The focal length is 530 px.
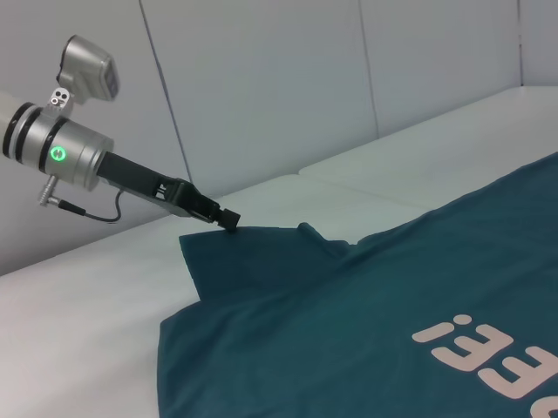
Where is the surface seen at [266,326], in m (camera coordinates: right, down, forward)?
(-0.016, 0.102, 0.467)

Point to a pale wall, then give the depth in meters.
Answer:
[288,78], 0.929 meters

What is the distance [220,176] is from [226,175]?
0.011 m

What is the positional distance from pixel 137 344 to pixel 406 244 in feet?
0.959

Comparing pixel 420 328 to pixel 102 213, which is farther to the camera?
pixel 102 213

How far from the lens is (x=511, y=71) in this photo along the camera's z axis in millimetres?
1169

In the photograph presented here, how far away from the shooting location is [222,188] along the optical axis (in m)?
0.916

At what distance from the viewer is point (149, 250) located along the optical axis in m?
0.731

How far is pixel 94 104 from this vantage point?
0.789 metres

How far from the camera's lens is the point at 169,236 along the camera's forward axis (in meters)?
0.765

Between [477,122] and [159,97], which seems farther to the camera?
[477,122]

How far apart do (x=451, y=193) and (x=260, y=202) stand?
0.289 meters

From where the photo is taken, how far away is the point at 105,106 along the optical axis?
0.796 metres

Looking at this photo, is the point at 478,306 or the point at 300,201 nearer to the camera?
the point at 478,306

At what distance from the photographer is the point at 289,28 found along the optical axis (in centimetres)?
91.0

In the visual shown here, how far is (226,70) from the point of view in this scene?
87.1 centimetres

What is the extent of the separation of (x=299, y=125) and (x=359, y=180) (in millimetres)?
199

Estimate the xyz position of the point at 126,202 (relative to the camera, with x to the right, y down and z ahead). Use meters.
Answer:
(-0.251, -0.014, 0.846)
